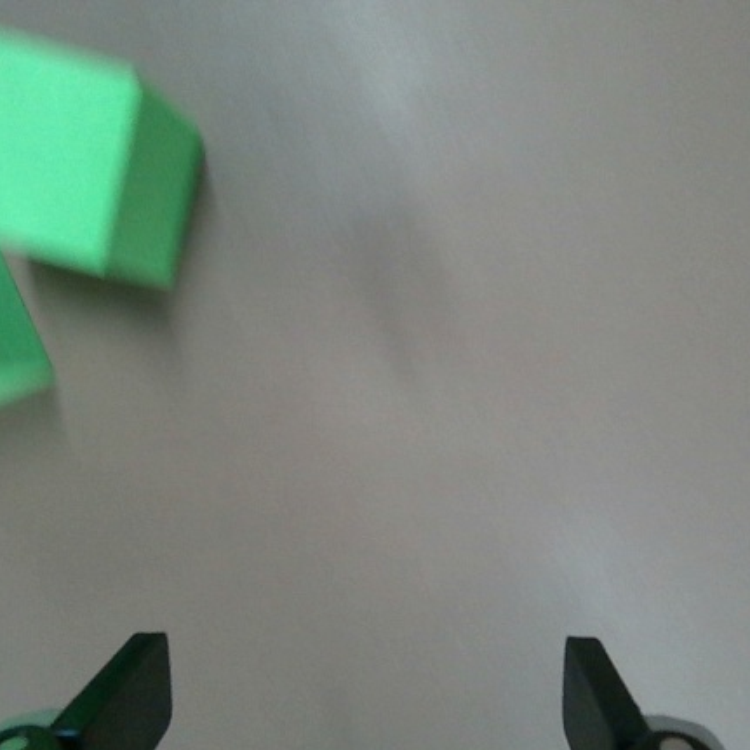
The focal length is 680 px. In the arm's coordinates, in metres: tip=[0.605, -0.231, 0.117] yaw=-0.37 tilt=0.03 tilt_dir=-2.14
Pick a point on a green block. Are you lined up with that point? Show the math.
Green block: at (58, 157)
Going straight down, the gripper lands at: (387, 537)
Error right in the picture ≈ -0.098 m
Error up in the picture ≈ 0.141 m
Picture right, in the arm's axes = (cos(yaw), sin(yaw)) = (cos(-0.37), sin(-0.37)) = (0.932, -0.362)
Picture up, in the arm's axes = (-sin(yaw), cos(yaw)) = (0.362, 0.932)
Move = error right · picture right + error up · picture up = -0.098 · (0.932, -0.362) + 0.141 · (0.362, 0.932) = (-0.040, 0.167) m
Goal = tip + move = (0.605, -0.231) + (-0.040, 0.167) = (0.565, -0.064) m
Distance to move = √((-0.040)² + 0.167²) = 0.172 m
Lined up (within 0.02 m)? 0.172 ≥ 0.02, so no
